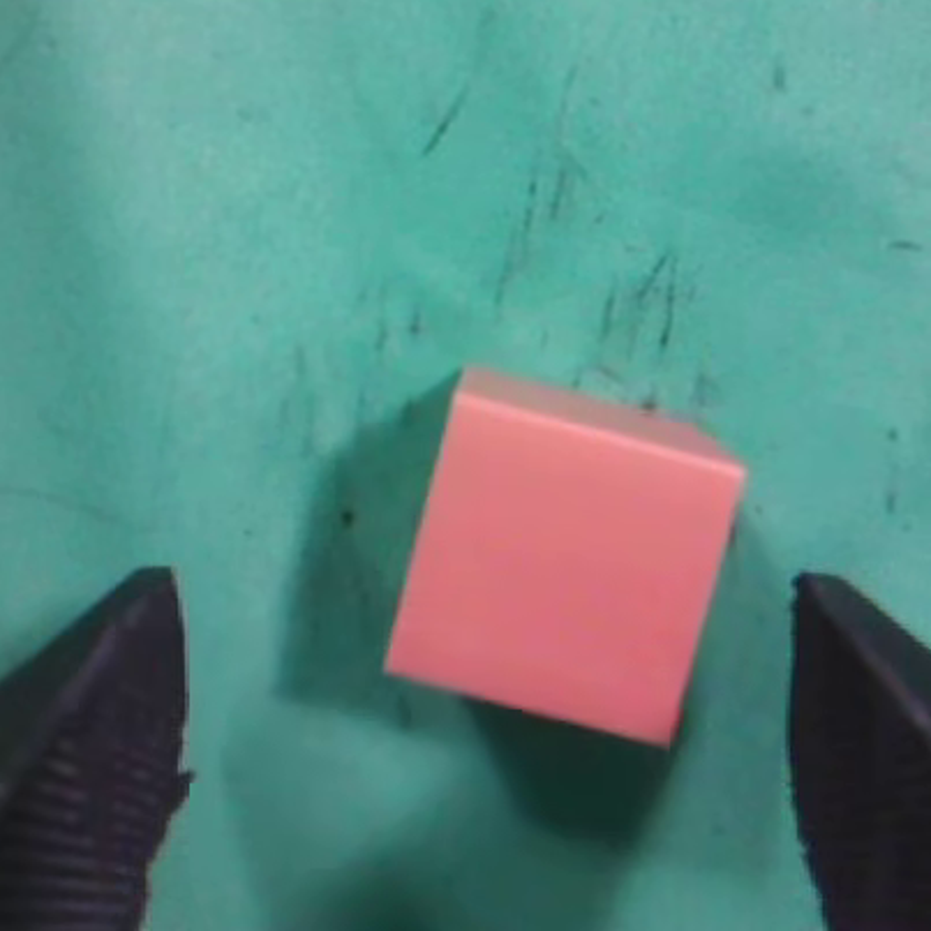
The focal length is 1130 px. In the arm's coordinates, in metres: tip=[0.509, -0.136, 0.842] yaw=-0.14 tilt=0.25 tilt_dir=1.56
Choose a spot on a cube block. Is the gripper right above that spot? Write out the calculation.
Cube block: pixel (564, 555)
Spot straight below the gripper: (479, 572)
Offset right in the picture ≈ 0.009 m
Offset up in the picture ≈ 0.002 m
Picture right, in the arm's axes = (cos(yaw), sin(yaw)) = (cos(-0.14), sin(-0.14)) = (0.990, -0.140)
Picture up, in the arm's axes = (-sin(yaw), cos(yaw)) = (0.140, 0.990)
Move = offset right × picture right + offset up × picture up = 0.009 × (0.990, -0.140) + 0.002 × (0.140, 0.990) = (0.009, 0.001) m
Goal = tip + move = (0.509, -0.136) + (0.009, 0.001) = (0.518, -0.135) m
Distance to move = √(0.009² + 0.001²) = 0.009 m
Lined up (within 0.02 m)? 0.009 < 0.02, so yes
